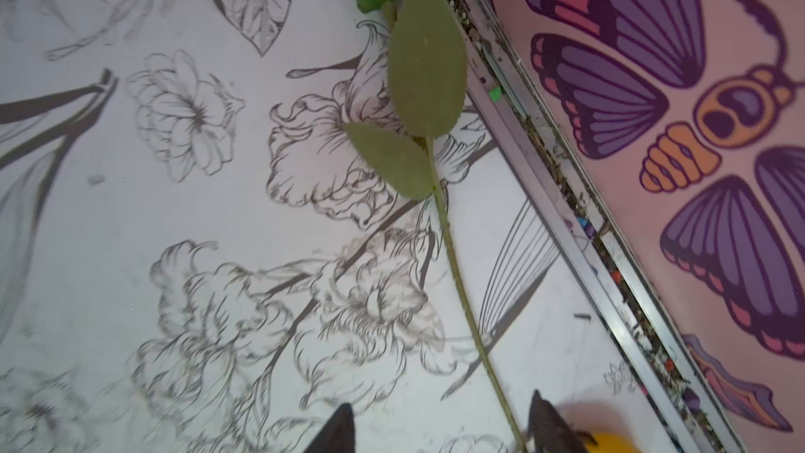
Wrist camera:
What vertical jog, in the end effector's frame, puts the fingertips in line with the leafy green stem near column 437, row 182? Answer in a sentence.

For the arm to point straight at the leafy green stem near column 437, row 182, its up/down shift in the gripper frame is 3.3 centimetres up.

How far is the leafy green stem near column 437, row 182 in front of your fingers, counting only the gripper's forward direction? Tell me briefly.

Around 11.6 centimetres forward.

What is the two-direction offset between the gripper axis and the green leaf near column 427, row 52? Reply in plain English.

0.5 centimetres left and 9.4 centimetres up to line up with the green leaf near column 427, row 52.

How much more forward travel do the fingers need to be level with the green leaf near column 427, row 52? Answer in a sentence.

It's 12.0 centimetres.

